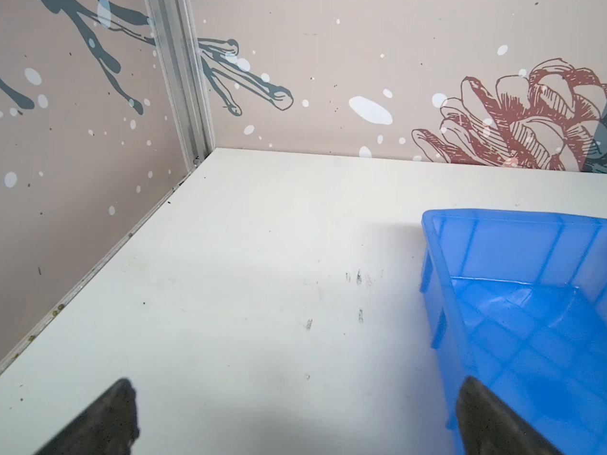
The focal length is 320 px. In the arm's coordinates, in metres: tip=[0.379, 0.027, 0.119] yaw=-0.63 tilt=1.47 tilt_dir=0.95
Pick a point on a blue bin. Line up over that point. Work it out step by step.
Blue bin: pixel (562, 314)
Where the gripper would land: below the image
Error right in the image ≈ 0.193 m
Error up in the image ≈ 0.102 m
Image right, in the arm's axes = (cos(yaw), sin(yaw)) = (cos(-0.63), sin(-0.63)) = (0.808, -0.589)
Image up, in the arm's axes = (-sin(yaw), cos(yaw)) = (0.589, 0.808)
Move = error right × image right + error up × image up = 0.193 × (0.808, -0.589) + 0.102 × (0.589, 0.808) = (0.216, -0.031) m
Goal = tip + move = (0.379, 0.027) + (0.216, -0.031) = (0.595, -0.004) m
Length of the move = √(0.216² + (-0.031)²) = 0.218 m
Lined up before moving (within 0.02 m)? 0.218 ≥ 0.02, so no
